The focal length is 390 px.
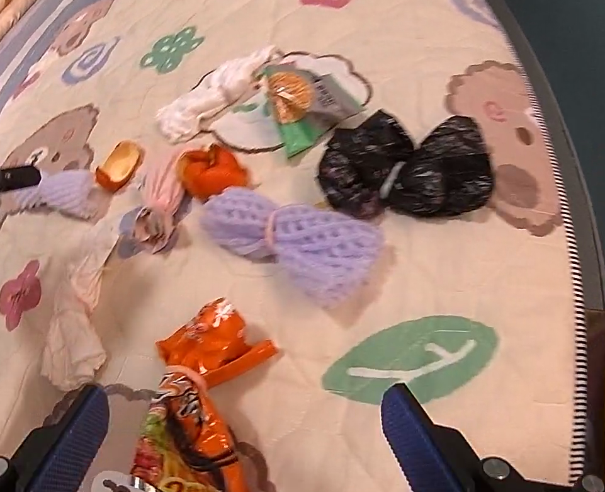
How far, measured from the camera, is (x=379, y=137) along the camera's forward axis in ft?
0.853

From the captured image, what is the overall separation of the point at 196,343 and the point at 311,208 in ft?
0.369

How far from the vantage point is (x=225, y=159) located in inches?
12.26

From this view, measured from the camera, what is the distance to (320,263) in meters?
0.235

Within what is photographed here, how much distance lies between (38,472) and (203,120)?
1.195 feet

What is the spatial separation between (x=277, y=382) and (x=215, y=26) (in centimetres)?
45.8

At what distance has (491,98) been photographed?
0.982ft

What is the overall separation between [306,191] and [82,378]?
0.231 m

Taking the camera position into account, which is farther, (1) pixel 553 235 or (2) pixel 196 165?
(2) pixel 196 165

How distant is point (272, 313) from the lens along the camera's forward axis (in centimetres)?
25.6

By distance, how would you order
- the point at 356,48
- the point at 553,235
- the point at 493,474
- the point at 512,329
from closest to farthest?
the point at 493,474, the point at 512,329, the point at 553,235, the point at 356,48

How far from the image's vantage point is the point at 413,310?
0.762 ft

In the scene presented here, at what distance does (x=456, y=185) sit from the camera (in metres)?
0.249

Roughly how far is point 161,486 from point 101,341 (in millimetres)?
170

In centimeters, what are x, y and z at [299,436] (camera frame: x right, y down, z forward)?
(0.1, 11.3, 21.1)

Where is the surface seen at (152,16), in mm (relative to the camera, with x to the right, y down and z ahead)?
(-232, -394, 531)

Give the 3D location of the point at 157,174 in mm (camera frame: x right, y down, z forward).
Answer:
(-130, -67, 329)

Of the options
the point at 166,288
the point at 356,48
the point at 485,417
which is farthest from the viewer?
the point at 356,48

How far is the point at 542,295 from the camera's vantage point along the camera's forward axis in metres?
0.216

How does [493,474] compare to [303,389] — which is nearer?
[493,474]

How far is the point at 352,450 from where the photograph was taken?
0.648 feet

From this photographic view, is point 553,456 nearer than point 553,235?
Yes

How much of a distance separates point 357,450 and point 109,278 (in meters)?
0.251
